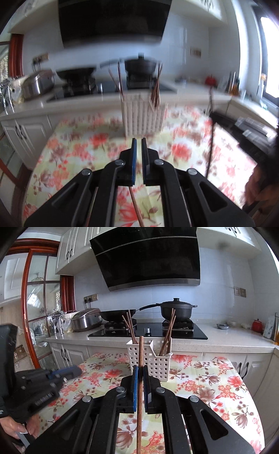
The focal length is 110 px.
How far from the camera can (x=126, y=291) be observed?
3.497 feet

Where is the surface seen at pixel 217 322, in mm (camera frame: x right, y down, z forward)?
(772, -202, 860)

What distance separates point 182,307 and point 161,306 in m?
0.148

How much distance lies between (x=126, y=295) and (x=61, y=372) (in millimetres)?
1099

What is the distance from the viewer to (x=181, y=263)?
649 mm

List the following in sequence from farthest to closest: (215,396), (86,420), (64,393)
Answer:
(64,393) → (215,396) → (86,420)

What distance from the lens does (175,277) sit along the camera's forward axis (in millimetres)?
767

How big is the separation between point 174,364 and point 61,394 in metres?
0.513

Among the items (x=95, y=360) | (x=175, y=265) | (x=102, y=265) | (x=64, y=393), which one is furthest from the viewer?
(x=102, y=265)

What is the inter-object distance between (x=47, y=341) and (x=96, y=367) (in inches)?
38.93

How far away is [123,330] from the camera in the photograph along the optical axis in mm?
797

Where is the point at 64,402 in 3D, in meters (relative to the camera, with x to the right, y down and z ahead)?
(-0.270, 0.216, 0.268)

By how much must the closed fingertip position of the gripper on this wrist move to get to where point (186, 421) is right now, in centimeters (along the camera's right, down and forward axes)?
(3.3, 2.1, -7.2)

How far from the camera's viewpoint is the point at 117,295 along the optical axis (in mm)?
1113

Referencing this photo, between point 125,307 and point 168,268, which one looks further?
point 125,307

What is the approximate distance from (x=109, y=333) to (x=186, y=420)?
74.4 centimetres

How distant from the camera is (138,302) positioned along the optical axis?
106.9 cm

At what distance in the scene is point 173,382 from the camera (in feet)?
1.206

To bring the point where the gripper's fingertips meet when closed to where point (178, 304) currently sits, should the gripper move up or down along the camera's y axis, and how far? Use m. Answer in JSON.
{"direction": "up", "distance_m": 0.267}

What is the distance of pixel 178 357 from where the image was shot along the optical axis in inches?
20.26

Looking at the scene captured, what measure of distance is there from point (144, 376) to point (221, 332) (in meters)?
0.754

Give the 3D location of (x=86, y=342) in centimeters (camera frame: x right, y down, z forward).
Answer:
(-36.1, -0.1, 66.6)

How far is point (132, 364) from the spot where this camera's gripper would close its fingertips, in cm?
26.1

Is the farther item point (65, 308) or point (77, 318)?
point (65, 308)

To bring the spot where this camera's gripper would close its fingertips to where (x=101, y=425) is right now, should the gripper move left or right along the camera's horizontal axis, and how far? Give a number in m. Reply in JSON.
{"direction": "left", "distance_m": 0.023}

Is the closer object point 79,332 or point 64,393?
point 64,393

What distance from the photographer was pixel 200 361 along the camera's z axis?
474 millimetres
